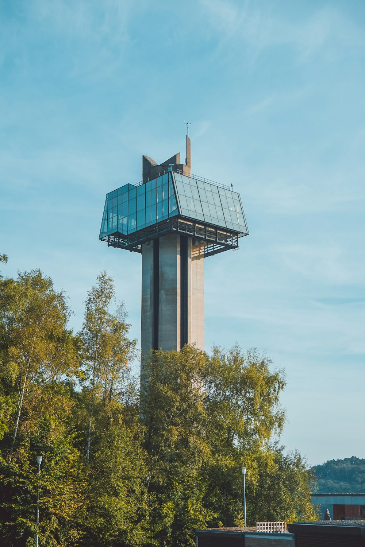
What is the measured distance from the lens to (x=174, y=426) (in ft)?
152

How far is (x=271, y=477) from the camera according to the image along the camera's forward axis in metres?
46.8

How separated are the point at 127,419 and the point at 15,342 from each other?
970cm

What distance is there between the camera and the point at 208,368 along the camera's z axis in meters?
50.0

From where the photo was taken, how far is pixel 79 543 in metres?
40.3

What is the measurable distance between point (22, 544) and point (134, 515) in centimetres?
713

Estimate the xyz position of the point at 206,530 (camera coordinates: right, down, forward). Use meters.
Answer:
(1.27, 13.89, 33.69)

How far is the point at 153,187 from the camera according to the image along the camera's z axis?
74.8 m

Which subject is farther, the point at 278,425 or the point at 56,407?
the point at 278,425

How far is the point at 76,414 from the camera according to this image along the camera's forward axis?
43.3 metres

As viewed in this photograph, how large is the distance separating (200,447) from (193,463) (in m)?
1.25

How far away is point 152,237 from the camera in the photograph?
74312 millimetres

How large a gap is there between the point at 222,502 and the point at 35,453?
15.0m

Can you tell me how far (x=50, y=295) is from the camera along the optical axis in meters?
46.3

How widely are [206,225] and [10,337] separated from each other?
34.1 m

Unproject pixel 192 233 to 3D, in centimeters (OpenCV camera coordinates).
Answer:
(120, -476, 7438)

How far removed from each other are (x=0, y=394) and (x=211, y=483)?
55.7 feet

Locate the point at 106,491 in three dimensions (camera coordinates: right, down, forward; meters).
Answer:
(-4.93, 14.09, 40.28)

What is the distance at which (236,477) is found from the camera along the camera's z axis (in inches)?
1784
